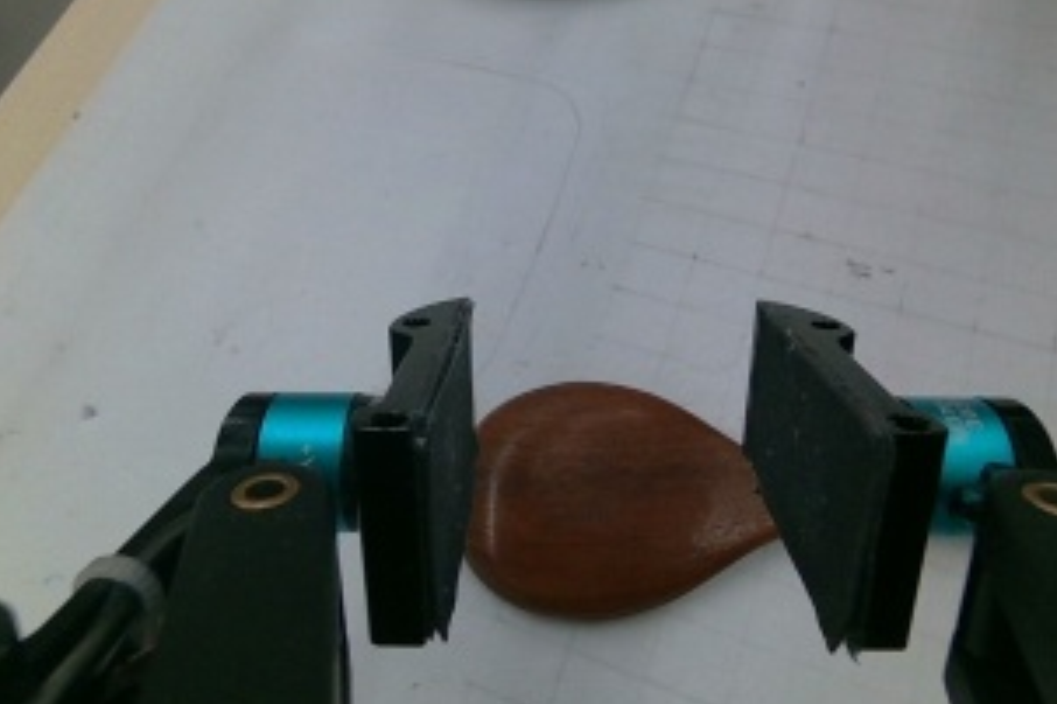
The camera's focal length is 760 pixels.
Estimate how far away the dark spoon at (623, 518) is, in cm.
22.7
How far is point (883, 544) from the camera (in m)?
0.07
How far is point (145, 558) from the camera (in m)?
0.07
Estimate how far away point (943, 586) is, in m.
0.22
